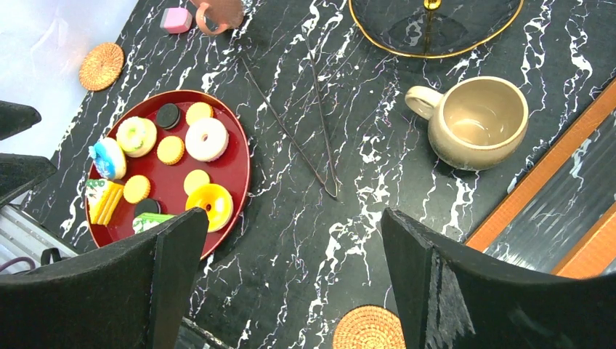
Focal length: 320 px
Q1. Along the line the hand is pointing, how far ahead of the fingertips does the red tray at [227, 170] lie? Say it as you would aloud.
A1. Twenty-four centimetres.

Q2. how far is the hand from the white donut at [206, 141] at the finger tips
Say it as you would aloud.
A2. Thirty-seven centimetres.

Q3. what's the side-to-side gap from the fingers to the beige mug at [476, 115]
Say it as you would aloud.
A3. Right by twenty-two centimetres.

Q4. From the jaws, how far left or right is the red tray? Say it as you would aloud.
A4. Left by eleven centimetres.

Q5. Along the tool's pointing axis, how far past the tip is the beige mug at [476, 115]? Say it as you would aloud.
A5. Twenty-three centimetres.

